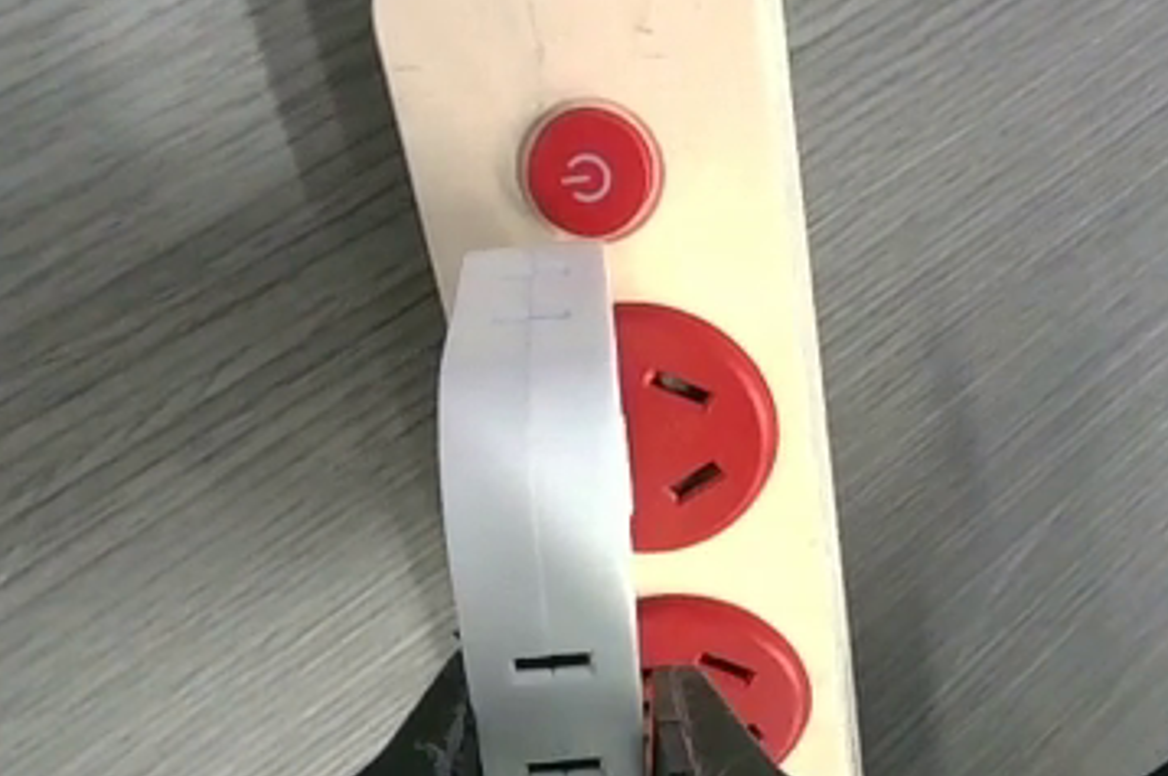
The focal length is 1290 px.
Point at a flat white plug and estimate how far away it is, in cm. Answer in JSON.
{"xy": [546, 552], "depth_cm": 11.9}
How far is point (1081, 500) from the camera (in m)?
0.307
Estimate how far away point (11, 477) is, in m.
0.161
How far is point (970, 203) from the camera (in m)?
0.251
